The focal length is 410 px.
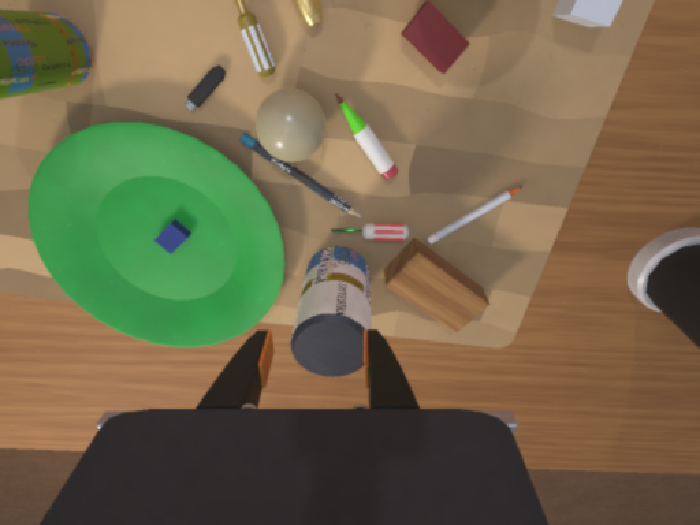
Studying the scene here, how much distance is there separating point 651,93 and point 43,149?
537 millimetres

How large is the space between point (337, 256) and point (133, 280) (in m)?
0.226

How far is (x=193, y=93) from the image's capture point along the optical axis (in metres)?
0.341

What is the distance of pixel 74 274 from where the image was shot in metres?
0.422

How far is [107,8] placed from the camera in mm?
319

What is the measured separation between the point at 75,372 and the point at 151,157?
0.323m

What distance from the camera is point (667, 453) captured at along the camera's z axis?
1.863 ft

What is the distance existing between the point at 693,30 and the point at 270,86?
0.339 meters

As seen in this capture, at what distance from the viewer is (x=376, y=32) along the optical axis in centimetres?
32.3

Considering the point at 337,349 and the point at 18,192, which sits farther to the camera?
the point at 18,192

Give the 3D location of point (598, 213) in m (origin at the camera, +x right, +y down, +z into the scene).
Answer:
(0.241, -0.047, 0.396)

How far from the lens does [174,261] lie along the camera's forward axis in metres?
0.426

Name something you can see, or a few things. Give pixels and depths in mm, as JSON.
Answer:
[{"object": "screwdriver", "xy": [382, 231], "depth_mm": 391}, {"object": "block", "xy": [435, 37], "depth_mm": 306}, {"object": "can", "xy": [332, 313], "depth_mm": 315}, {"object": "pencil", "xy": [298, 175], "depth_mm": 373}, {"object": "plug", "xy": [205, 88], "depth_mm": 339}, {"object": "marker", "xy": [369, 142], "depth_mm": 350}]

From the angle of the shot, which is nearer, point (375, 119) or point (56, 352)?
point (375, 119)

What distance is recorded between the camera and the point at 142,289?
44.4 centimetres

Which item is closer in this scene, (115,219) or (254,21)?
(254,21)

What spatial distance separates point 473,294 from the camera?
0.403 meters

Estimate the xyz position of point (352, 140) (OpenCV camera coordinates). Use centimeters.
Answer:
(0.2, -10.9, 36.5)
